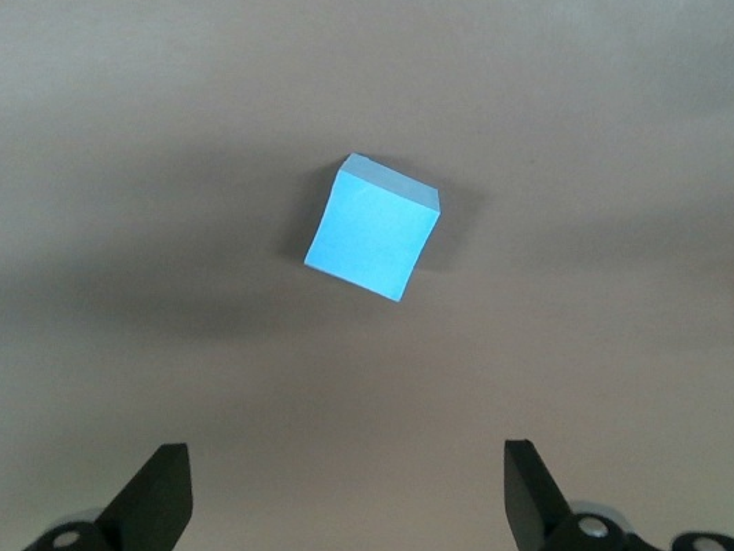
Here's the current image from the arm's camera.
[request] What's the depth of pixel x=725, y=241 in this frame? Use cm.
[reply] Estimated at 34.5 cm.
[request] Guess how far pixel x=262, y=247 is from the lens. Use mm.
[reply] Looks like 382 mm.
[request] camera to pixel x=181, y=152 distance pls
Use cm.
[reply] Around 36.2 cm.
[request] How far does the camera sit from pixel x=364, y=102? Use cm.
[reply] Its depth is about 33.7 cm.
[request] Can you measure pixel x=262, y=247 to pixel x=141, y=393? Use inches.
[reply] Around 6.6 in, point to point.
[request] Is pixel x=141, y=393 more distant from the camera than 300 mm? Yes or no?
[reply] yes
